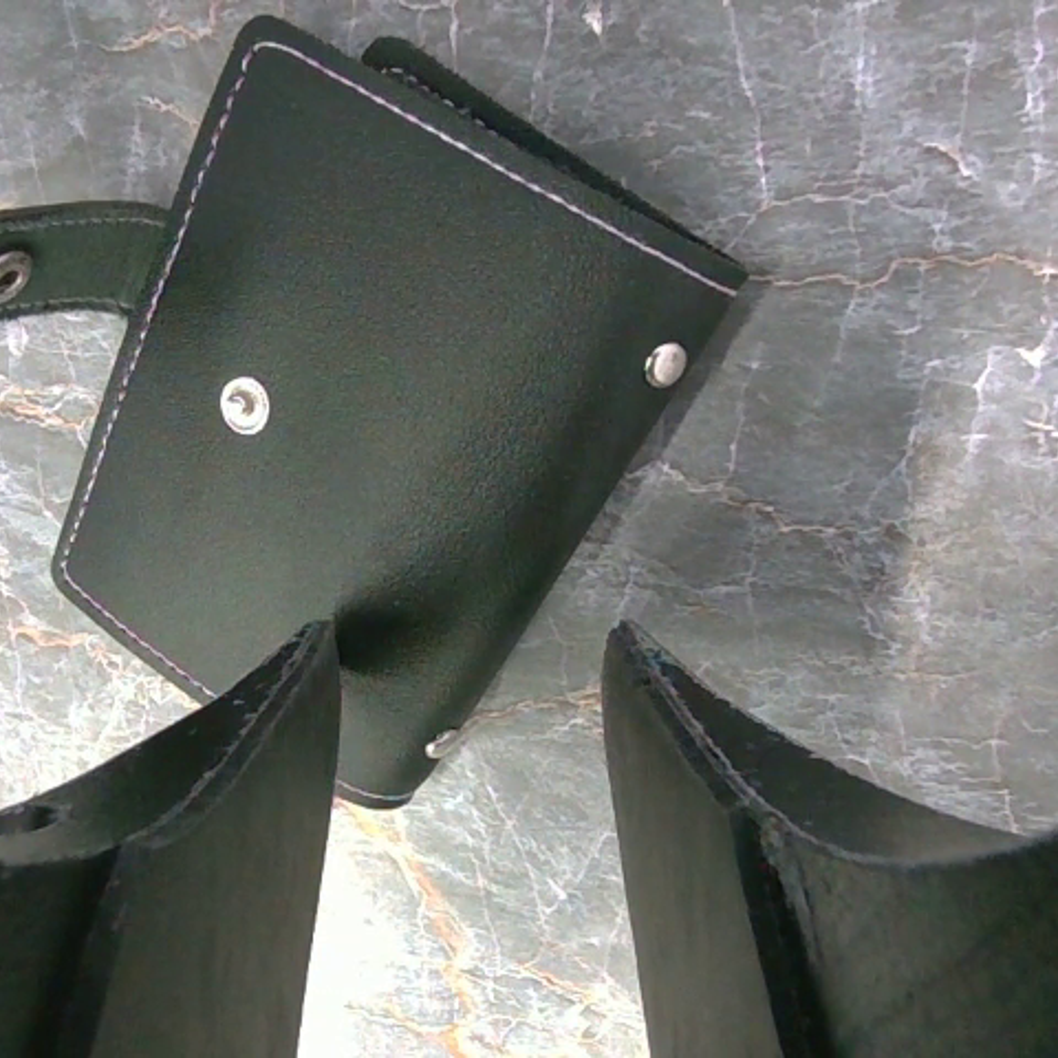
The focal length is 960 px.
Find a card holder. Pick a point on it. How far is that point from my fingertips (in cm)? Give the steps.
Where the fingertips would meet: pixel (469, 640), depth ~ 15.0 cm
Card holder: pixel (428, 309), depth ~ 13.7 cm
Forward = object depth - fingertip depth = 13.7 - 15.0 = -1.3 cm
Right of the fingertips ~ -0.6 cm
Down from the fingertips ~ -4.9 cm
Straight-line distance = sqrt(forward**2 + right**2 + down**2) = sqrt((-1.3)**2 + (-0.6)**2 + (-4.9)**2) = 5.1 cm
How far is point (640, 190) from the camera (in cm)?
14.2
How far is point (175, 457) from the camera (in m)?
0.155
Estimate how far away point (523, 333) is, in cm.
13.4
